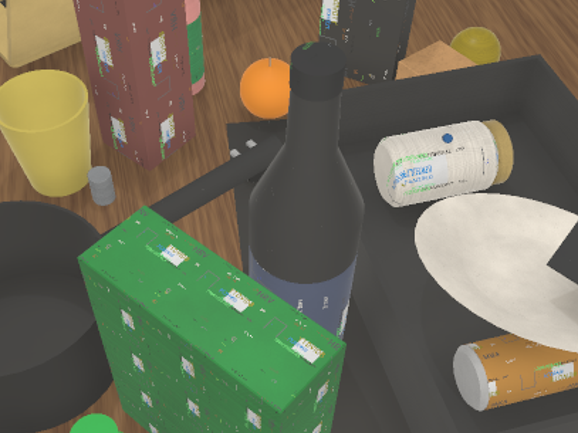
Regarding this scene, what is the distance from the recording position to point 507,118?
84.6 cm

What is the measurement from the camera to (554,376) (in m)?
0.582

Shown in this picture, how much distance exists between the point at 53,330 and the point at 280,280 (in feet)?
0.815

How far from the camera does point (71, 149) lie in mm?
709

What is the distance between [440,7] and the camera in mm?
990

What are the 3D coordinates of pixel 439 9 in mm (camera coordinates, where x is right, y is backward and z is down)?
(188, -988, -259)

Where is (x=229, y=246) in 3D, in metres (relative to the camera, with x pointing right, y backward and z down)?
(-0.057, -0.716, 0.029)

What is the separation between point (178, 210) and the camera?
1.995ft

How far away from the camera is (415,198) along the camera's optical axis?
2.365ft

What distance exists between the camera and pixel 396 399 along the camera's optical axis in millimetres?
612

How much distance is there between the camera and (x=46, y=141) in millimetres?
683
